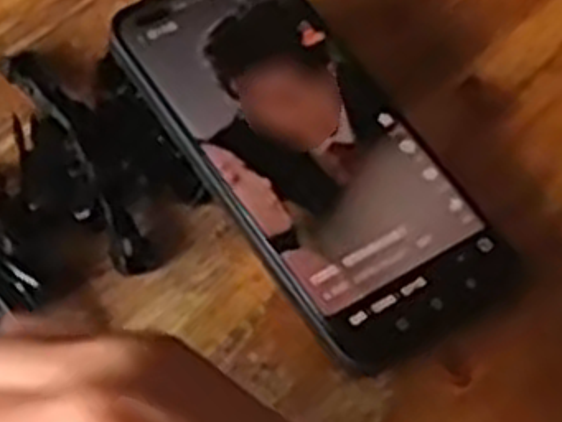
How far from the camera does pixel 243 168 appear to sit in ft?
1.311

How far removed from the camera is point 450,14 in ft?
1.644

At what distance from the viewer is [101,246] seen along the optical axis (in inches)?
15.83

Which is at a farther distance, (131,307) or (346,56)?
(346,56)

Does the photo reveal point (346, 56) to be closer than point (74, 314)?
No

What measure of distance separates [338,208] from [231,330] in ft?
0.185

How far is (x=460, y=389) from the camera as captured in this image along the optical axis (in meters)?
0.380

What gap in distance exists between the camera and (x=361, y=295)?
384mm

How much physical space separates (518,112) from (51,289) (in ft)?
0.656

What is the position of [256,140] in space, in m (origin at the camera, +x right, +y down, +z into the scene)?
(-0.009, -0.025, 0.407)

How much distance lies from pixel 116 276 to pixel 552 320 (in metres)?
0.151

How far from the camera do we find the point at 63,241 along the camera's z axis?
0.400m

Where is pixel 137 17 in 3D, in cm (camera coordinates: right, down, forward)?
(-5.4, -7.3, 42.5)

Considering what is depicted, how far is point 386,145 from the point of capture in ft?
1.371

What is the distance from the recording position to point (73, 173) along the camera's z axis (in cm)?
41.4

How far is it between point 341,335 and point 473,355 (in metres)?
0.046

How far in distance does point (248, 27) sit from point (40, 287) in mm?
128

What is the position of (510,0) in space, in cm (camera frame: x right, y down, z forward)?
(10.0, -9.2, 50.4)

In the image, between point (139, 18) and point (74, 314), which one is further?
point (139, 18)

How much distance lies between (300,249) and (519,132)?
11.9cm

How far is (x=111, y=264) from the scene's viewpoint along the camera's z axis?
1.310 ft
